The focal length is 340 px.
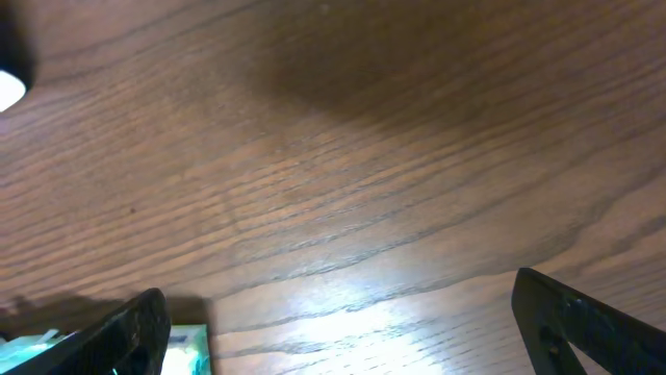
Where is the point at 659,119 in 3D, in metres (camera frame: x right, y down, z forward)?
(0.165, -0.034, 0.168)

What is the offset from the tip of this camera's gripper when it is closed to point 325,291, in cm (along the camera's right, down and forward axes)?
(-0.3, 2.5, 9.6)

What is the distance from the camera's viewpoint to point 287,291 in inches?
7.61

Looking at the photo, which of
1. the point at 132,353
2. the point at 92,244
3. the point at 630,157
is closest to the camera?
the point at 132,353

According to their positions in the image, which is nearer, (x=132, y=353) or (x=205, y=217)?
(x=132, y=353)

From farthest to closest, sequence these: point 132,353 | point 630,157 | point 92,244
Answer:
point 92,244
point 630,157
point 132,353

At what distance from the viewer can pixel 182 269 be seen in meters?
0.198

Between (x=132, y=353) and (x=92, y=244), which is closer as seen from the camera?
(x=132, y=353)

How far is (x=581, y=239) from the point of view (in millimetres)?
176

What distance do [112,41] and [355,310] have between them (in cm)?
20.6

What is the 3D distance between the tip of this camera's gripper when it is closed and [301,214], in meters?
0.097

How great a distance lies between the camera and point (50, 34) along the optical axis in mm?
193

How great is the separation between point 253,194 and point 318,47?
8.8cm

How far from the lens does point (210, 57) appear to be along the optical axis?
0.186 metres

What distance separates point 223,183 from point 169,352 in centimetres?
9.4

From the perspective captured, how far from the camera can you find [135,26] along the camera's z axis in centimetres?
18.8

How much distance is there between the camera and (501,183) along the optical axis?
17.8cm

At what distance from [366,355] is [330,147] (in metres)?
0.120

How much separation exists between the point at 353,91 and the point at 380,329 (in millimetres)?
133

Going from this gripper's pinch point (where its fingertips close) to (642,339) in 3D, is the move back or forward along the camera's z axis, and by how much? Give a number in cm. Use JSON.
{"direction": "back", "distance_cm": 3.6}

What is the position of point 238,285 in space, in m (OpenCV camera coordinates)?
(-0.053, 0.058, 0.195)

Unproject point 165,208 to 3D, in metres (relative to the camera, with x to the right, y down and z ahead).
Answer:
(-0.095, 0.013, 0.195)

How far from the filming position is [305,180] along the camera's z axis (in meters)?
0.187

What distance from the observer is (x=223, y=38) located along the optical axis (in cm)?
18.4

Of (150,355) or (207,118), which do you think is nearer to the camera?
(150,355)

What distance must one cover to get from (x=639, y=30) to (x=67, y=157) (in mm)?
316

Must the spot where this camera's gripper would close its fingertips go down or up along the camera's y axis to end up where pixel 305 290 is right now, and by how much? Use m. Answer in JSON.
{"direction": "down", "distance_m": 0.024}
